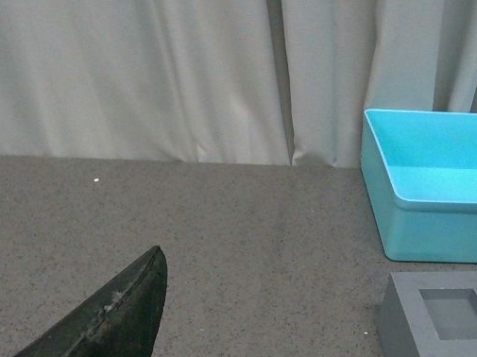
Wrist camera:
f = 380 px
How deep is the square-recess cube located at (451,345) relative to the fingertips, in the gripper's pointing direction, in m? 0.106 m
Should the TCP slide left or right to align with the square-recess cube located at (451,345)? Right
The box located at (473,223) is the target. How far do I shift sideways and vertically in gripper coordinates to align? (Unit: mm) Right by 201 mm / down by 177 mm
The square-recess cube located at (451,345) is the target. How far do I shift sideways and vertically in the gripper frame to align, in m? Right by 0.117 m / down by 0.179 m
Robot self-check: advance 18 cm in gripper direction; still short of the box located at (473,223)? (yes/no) Yes
